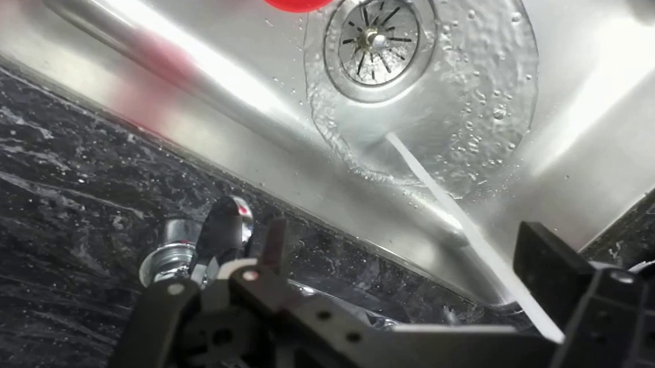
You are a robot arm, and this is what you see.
depth of the spot at (381, 58)
Tell me briefly. The camera is separated from the spot at (381, 58) by 39.3 centimeters.
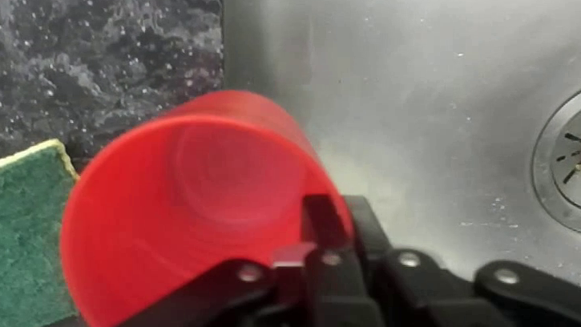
depth of the spot at (117, 310)
Tell me briefly. The camera is separated from the spot at (117, 310) by 16.3 centimeters.
